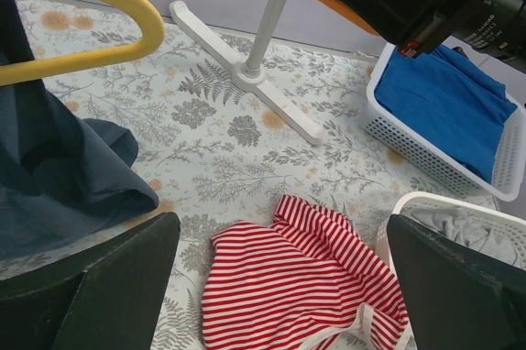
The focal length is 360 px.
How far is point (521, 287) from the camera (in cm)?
7.4
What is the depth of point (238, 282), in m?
0.489
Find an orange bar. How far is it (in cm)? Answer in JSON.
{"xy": [355, 17], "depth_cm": 31.6}
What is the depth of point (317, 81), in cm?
72.9
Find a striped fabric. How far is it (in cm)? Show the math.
Pixel: (298, 281)
Endpoints: (203, 322), (383, 261)
Span in pixels = sqrt((383 - 203)^2 + (322 - 261)^2) = 190 px
Actual span ≈ 25.9 cm
Depth = focal length * actual span / span in pixels = 360 * 25.9 / 190 = 49.1 cm
